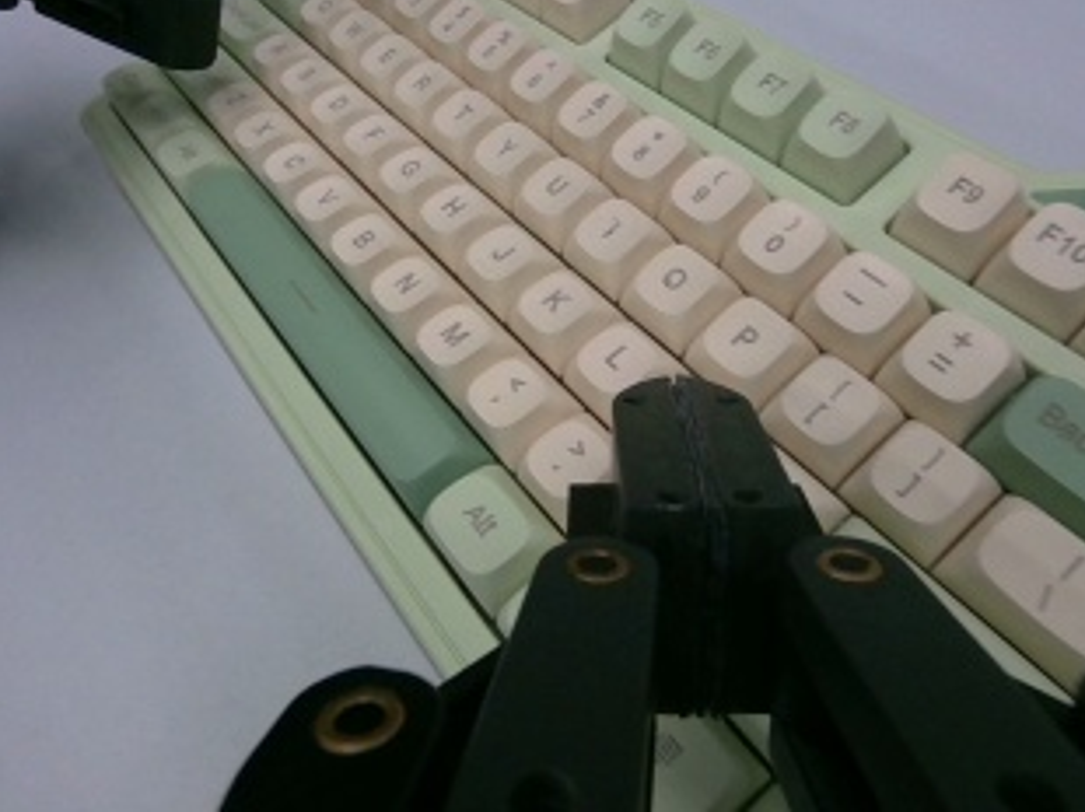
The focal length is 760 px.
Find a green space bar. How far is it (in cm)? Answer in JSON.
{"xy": [414, 435], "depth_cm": 14.2}
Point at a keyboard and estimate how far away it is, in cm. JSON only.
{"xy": [509, 190], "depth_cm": 17.0}
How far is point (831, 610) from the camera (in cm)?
6.0
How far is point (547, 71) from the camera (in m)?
0.180
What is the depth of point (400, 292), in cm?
16.0
